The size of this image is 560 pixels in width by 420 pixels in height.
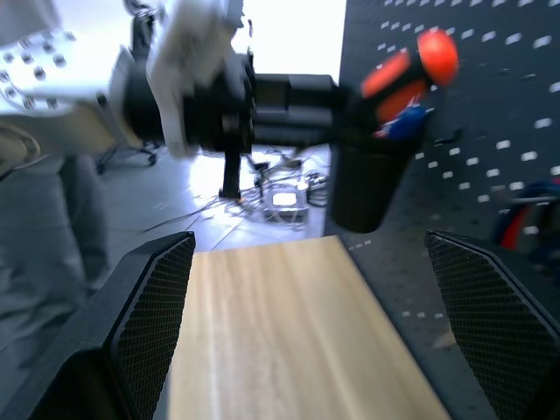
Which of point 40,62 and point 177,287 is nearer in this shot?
point 177,287

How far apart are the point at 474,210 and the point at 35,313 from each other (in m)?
0.977

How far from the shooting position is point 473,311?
0.082 metres

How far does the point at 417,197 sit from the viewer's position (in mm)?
350

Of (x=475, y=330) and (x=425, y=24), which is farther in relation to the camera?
(x=425, y=24)

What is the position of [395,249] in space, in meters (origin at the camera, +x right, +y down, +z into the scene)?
(0.147, 0.049, 0.424)

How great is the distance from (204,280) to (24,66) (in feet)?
1.286

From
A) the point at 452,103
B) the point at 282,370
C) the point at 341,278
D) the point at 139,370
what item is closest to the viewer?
the point at 139,370

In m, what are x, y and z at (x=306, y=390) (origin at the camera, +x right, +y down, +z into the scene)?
(0.034, 0.198, 0.377)

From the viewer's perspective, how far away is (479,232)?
0.272 meters

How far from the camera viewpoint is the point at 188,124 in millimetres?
183

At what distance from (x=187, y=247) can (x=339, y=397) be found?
1.133ft

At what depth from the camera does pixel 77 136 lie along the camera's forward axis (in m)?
0.194

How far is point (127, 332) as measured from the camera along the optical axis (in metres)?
0.061

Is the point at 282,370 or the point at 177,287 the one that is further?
the point at 282,370

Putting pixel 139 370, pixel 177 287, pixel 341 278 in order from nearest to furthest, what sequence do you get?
pixel 139 370
pixel 177 287
pixel 341 278

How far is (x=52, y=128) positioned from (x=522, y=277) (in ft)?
0.707

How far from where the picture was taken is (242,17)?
14.2 cm

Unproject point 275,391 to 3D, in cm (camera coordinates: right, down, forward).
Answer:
(0.0, 19.8, 37.6)

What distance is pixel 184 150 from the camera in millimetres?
191

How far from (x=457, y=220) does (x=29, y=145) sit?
12.56 inches

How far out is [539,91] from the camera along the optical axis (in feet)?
0.687

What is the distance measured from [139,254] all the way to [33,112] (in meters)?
0.148
